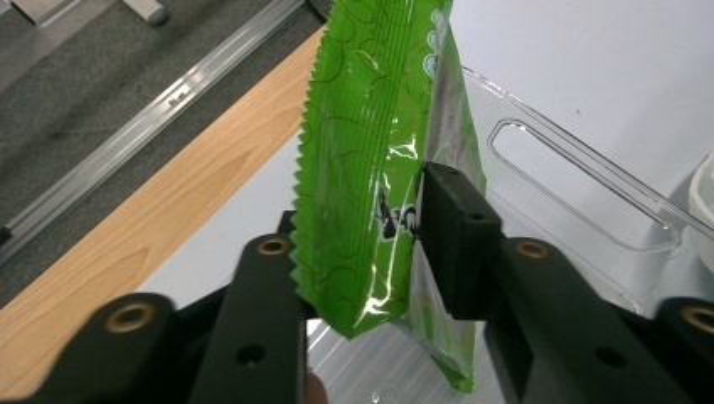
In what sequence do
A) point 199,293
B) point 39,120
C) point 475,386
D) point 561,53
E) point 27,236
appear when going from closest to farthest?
point 475,386 < point 199,293 < point 561,53 < point 27,236 < point 39,120

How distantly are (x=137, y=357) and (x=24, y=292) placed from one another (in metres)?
0.260

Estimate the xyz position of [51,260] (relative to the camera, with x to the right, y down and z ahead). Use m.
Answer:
(-0.771, 0.146, 0.914)

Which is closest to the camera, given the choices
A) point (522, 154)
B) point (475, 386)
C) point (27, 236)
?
point (475, 386)

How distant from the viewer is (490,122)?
0.783 ft

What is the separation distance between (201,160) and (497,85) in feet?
0.699

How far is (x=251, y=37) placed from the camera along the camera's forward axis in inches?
43.98

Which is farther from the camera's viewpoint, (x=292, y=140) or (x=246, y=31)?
(x=246, y=31)

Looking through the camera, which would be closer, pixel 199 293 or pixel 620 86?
pixel 199 293

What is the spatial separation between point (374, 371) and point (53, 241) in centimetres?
107.9

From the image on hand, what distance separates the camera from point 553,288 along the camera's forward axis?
2.52 inches

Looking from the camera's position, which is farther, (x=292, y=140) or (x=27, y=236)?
(x=27, y=236)

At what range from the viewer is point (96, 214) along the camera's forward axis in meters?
0.948

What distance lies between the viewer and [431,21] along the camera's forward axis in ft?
0.312

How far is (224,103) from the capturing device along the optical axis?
104.5 cm

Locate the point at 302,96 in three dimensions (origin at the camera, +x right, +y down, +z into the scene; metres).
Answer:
(-0.041, -0.079, 0.272)

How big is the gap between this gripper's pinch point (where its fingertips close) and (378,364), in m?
0.115

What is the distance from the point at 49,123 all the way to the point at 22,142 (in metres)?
0.083

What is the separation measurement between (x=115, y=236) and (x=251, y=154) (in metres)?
0.106

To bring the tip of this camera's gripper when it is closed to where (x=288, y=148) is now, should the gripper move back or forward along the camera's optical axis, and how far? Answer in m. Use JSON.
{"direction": "forward", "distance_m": 0.125}

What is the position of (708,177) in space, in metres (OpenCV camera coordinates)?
(0.203, -0.014, 0.210)

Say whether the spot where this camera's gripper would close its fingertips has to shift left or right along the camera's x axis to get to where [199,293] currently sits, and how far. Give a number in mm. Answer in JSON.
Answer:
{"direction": "left", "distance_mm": 100}

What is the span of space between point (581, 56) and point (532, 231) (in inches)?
5.41

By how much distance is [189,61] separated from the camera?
108.9 centimetres

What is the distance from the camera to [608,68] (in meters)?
0.250

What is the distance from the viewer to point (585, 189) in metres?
0.221

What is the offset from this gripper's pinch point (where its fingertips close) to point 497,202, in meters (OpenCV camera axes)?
(0.075, -0.002, 0.108)
